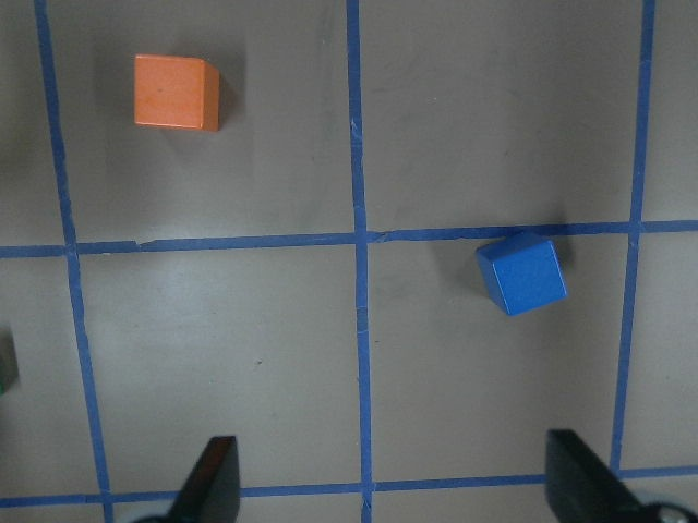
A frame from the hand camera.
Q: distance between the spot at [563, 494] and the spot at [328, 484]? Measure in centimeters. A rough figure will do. around 39 cm
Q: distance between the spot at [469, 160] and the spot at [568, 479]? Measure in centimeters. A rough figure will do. around 33 cm
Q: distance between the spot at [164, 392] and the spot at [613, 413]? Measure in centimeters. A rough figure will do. around 42 cm
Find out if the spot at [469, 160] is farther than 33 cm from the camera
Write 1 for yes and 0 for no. 1
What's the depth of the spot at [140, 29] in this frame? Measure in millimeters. around 399 mm
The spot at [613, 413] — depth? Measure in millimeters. around 477 mm
